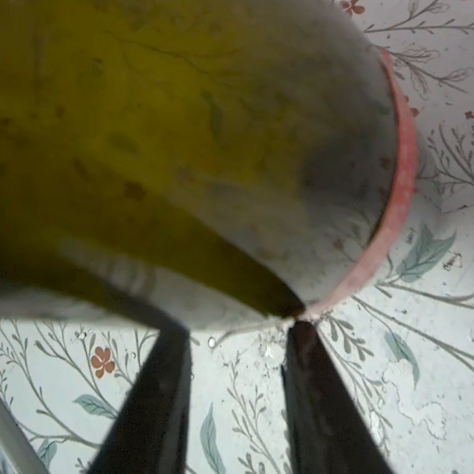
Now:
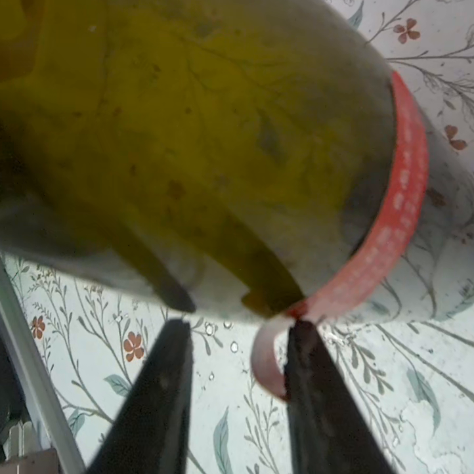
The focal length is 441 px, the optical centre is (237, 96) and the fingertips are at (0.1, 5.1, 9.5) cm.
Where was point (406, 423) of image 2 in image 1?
[388, 384]
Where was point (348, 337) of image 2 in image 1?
[326, 312]
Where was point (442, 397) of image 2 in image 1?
[419, 353]
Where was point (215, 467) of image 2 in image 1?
[205, 464]
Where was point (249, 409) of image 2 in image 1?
[234, 401]
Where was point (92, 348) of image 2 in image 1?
[56, 372]
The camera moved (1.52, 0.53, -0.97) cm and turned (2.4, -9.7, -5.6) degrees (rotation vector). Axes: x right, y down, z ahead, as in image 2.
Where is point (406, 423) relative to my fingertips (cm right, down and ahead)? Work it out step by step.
Match in image 1: (388, 384)
Lens distortion: small
With the camera's turn undone = (388, 384) rotated by (-2.4, 9.7, 5.6) degrees = (450, 452)
Shift in x = 450 - 406 = 44 px
Pixels from centre = 450 - 237 = 213 px
Depth = (focal length * move right - pixels from centre * move ahead) / shift = (441 * 1.52 - 213 * (-0.97)) / 44 = (670.32 - (-206.61)) / 44 = 876.93 / 44 = 19.9 cm
Right of the camera ≈ 7.6 cm
Down from the camera ≈ 13.8 cm
From the fingertips = (right, down, depth) - fingertips = (7.6, 13.8, 19.9) - (0.1, 5.1, 9.5) = (7.5, 8.7, 10.4) cm
Between the fingers? no
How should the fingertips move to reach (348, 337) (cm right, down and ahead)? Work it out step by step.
Match in image 1: (326, 312)
Lens distortion: small
With the camera's turn undone = (326, 312) rotated by (-2.4, 9.7, 5.6) degrees = (386, 358)
Shift in x = 386 - 348 = 38 px
Pixels from centre = 386 - 237 = 149 px
Depth = (focal length * move right - pixels from centre * move ahead) / shift = (441 * 1.52 - 149 * (-0.97)) / 38 = (670.32 - (-144.53)) / 38 = 814.85 / 38 = 21.4 cm
Right of the camera ≈ 5.4 cm
Down from the camera ≈ 10.9 cm
From the fingertips = (right, down, depth) - fingertips = (5.4, 10.9, 21.4) - (0.1, 5.1, 9.5) = (5.3, 5.8, 11.9) cm
Between the fingers? no
